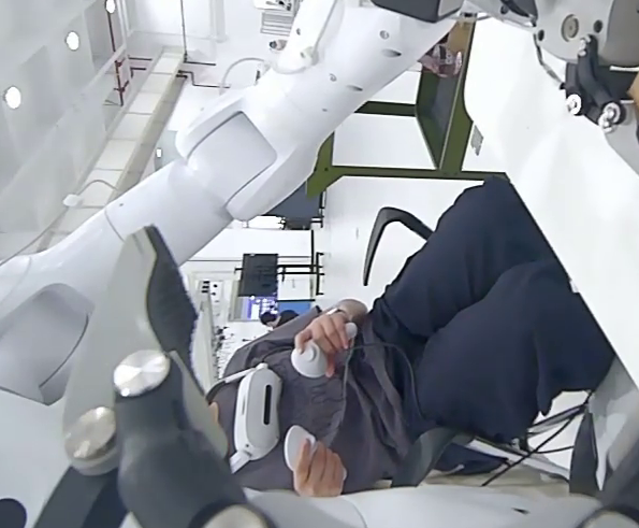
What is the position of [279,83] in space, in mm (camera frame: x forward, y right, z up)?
(461, -39, 162)

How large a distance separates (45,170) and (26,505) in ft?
21.762

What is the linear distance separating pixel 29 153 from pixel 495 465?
21.395 ft

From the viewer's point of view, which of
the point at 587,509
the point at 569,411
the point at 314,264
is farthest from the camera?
the point at 314,264

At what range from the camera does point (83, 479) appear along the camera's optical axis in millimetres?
88

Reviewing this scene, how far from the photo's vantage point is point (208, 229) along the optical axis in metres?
0.564

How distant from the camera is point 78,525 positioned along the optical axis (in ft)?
0.273

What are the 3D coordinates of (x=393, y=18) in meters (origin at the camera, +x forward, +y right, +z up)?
(0.327, 0.045, 0.166)

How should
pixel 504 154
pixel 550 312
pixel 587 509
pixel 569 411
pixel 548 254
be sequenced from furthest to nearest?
pixel 569 411
pixel 548 254
pixel 550 312
pixel 504 154
pixel 587 509

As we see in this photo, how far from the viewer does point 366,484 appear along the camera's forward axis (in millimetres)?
993

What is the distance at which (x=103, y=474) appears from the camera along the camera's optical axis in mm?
87

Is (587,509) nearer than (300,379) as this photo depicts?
Yes

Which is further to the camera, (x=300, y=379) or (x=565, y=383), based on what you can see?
(x=300, y=379)

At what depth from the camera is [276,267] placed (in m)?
5.885

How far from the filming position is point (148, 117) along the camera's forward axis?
672.0 cm

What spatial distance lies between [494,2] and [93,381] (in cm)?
26.6

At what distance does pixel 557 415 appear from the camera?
31.39 inches

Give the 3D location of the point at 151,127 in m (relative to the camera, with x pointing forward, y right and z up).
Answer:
(6.729, -2.074, 1.712)

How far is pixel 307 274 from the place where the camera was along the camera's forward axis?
5687mm

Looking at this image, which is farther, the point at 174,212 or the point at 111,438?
the point at 174,212

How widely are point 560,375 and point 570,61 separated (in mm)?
559

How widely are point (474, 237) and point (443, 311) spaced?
162 millimetres

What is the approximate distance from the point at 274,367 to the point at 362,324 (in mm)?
187
